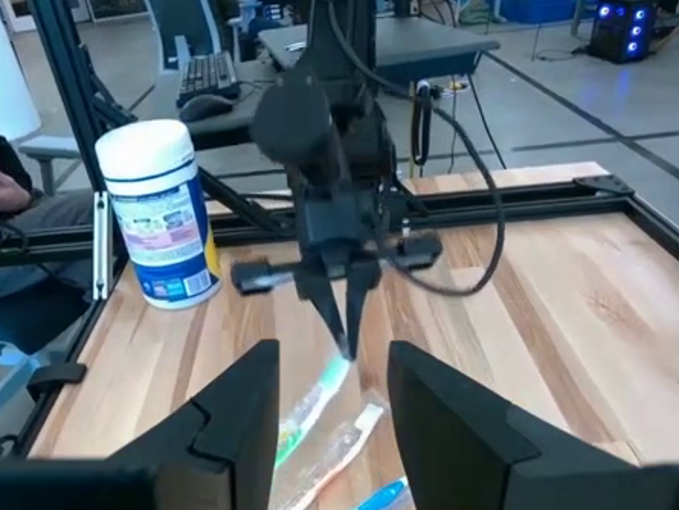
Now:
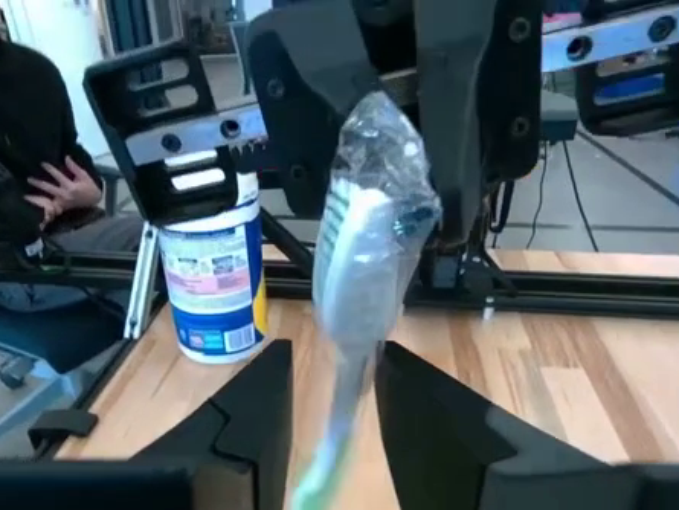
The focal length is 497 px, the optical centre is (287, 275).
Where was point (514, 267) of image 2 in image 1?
[427, 192]
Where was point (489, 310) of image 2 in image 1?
[406, 230]
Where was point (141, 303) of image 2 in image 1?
[104, 266]
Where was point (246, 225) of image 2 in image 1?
[188, 183]
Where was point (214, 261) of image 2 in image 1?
[165, 218]
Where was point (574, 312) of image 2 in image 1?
[474, 222]
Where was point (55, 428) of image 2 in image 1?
[51, 379]
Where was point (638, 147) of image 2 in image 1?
[549, 68]
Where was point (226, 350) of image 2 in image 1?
[187, 294]
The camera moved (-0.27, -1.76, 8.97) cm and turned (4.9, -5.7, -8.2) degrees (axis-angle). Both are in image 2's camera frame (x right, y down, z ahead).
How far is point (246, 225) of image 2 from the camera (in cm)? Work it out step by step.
In image 1: (188, 183)
Lens distortion: small
Without the rotation = (188, 183) rotated by (-4.9, 5.7, 8.2) degrees = (250, 218)
Parallax in y = 218 - 225 = -7 px, too small to triangulate
Depth: about 48.9 cm
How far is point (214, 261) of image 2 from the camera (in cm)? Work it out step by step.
In image 1: (165, 218)
Lens distortion: small
Without the rotation = (165, 218) rotated by (-4.9, 5.7, 8.2) degrees = (223, 248)
Parallax in y = 248 - 261 = -13 px
Pixels from centre = 248 - 275 = -27 px
Depth = (focal length * move down - pixels from centre * move ahead) / parallax = (497 * (-1.76) - (-27) * 8.97) / (-13) = (-874.72 - (-242.19)) / (-13) = -632.53 / (-13) = 48.7 cm
